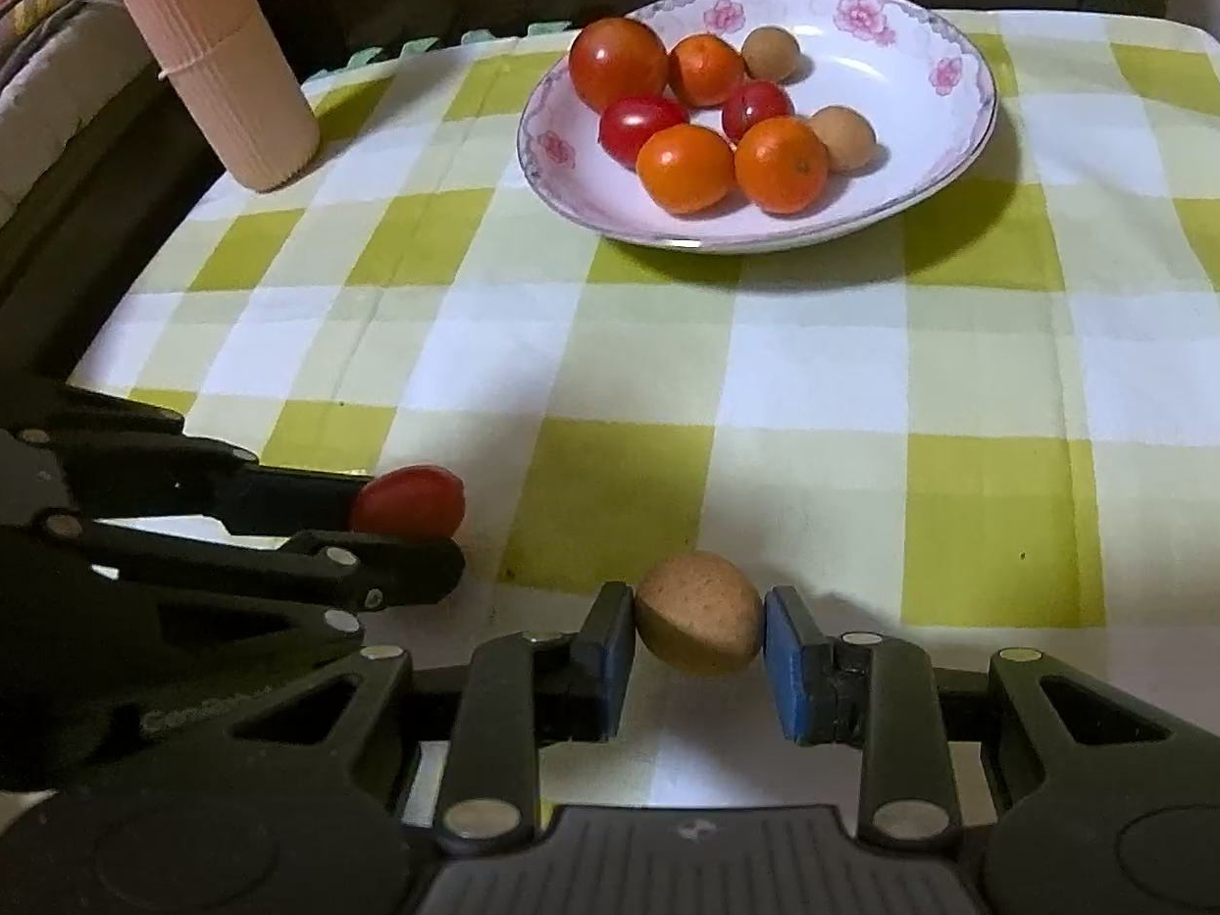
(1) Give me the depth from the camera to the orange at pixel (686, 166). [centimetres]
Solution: 23.2 cm.
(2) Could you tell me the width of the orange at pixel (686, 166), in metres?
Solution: 0.032 m.
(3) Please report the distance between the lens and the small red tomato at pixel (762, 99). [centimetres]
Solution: 24.6 cm.
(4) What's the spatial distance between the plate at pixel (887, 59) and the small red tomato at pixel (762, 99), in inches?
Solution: 2.9 in.
